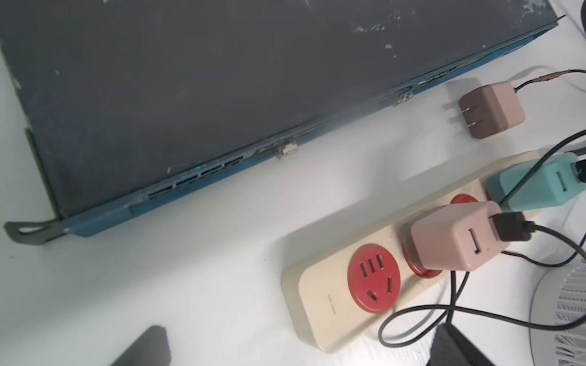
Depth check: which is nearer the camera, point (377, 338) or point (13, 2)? Point (13, 2).
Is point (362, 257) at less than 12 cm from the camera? No.
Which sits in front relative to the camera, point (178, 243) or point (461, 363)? Point (461, 363).
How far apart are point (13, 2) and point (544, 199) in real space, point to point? ~31.6 cm.
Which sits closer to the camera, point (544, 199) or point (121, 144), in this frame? Point (121, 144).
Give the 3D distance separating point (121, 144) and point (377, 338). ~19.4 cm.
